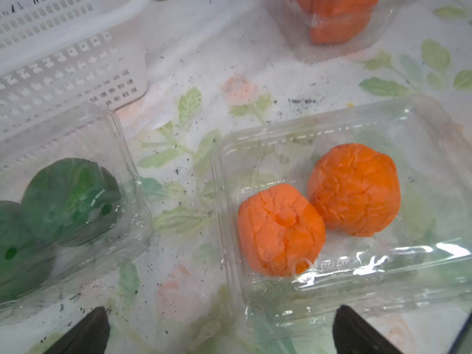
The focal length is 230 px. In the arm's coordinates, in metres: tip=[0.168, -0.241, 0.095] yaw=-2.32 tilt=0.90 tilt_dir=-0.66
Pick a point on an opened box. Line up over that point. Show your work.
Opened box: pixel (436, 261)
Spot straight below the gripper: (237, 312)
Offset right in the picture ~ 0.157 m
Offset up in the picture ~ 0.033 m
Picture right, in the arm's axes = (cos(yaw), sin(yaw)) = (cos(-2.32), sin(-2.32)) = (-0.681, -0.732)
Picture up, in the arm's axes = (-sin(yaw), cos(yaw)) = (0.732, -0.681)
Move = offset right * picture right + offset up * picture up = 0.157 * (-0.681, -0.732) + 0.033 * (0.732, -0.681) = (-0.083, -0.137) m
Goal = tip + move = (0.168, -0.241) + (-0.083, -0.137) = (0.085, -0.378) m
Distance to move = sqrt((-0.083)**2 + (-0.137)**2) = 0.160 m
Already lined up (within 0.02 m)? 0.160 >= 0.02, so no
